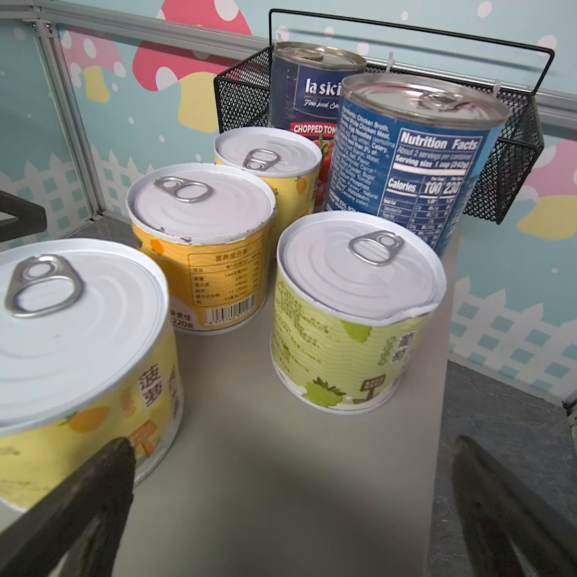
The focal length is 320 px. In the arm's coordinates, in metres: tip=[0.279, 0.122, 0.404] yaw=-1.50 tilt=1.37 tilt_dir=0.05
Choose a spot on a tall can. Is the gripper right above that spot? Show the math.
Tall can: at (419, 129)
Spot straight below the gripper: (273, 519)
Gap right in the picture: about 0.052 m
Gap up in the picture: about 0.106 m
Picture right, in the arm's axes = (cos(yaw), sin(yaw)) = (cos(-1.50), sin(-1.50)) = (0.071, -0.997)
Picture up, in the arm's axes = (-sin(yaw), cos(yaw)) = (0.997, 0.071)
Move = gap right * picture right + gap up * picture up = 0.052 * (0.071, -0.997) + 0.106 * (0.997, 0.071) = (0.109, -0.044) m
Goal = tip + move = (0.279, 0.122) + (0.109, -0.044) = (0.388, 0.078) m
Distance to move = sqrt(0.109^2 + (-0.044)^2) = 0.118 m
Lined up (within 0.02 m)? 0.118 >= 0.02, so no
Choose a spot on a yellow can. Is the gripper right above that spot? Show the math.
Yellow can: at (201, 209)
Spot straight below the gripper: (273, 519)
Gap right in the picture: about -0.046 m
Gap up in the picture: about 0.105 m
Picture right, in the arm's axes = (cos(yaw), sin(yaw)) = (cos(-1.50), sin(-1.50)) = (0.071, -0.997)
Picture up, in the arm's axes = (-sin(yaw), cos(yaw)) = (0.997, 0.071)
Move = gap right * picture right + gap up * picture up = -0.046 * (0.071, -0.997) + 0.105 * (0.997, 0.071) = (0.101, 0.053) m
Goal = tip + move = (0.279, 0.122) + (0.101, 0.053) = (0.380, 0.175) m
Distance to move = sqrt(0.101^2 + 0.053^2) = 0.114 m
Lined up (within 0.02 m)? 0.114 >= 0.02, so no
